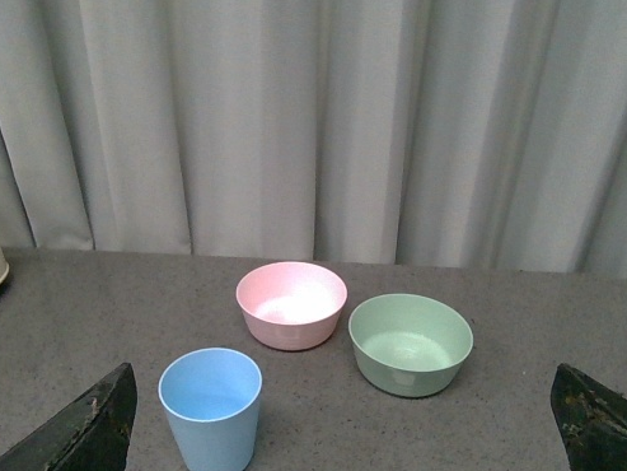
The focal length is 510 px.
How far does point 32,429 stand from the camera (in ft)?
1.391

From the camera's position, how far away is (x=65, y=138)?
2.068ft

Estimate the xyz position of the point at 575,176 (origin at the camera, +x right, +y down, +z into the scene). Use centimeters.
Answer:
(32.4, -7.3, 64.3)

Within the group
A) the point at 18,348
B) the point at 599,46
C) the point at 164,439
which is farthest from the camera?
the point at 599,46

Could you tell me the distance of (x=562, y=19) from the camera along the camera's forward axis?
59.2cm

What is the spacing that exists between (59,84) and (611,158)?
2.209ft

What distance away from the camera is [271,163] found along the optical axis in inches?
24.71

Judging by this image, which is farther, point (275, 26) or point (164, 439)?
point (275, 26)

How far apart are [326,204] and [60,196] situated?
35.4 centimetres

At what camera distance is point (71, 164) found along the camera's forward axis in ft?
2.133

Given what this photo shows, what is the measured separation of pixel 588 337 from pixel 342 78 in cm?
40.5

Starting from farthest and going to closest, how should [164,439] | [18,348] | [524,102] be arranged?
1. [524,102]
2. [18,348]
3. [164,439]

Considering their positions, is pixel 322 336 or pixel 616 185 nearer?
pixel 322 336

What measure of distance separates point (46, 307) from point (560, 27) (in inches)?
26.73

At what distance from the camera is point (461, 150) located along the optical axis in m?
0.645

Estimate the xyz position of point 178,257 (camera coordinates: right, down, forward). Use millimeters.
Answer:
(-187, 31, 694)

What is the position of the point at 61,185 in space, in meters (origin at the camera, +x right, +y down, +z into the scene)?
(-0.330, -0.066, 0.651)

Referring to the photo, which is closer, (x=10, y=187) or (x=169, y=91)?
(x=169, y=91)

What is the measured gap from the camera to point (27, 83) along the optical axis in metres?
0.571

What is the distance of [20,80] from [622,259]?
0.796 meters

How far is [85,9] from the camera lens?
53.2 cm

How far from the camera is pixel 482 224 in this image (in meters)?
0.696

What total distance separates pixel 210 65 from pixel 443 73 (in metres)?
0.273
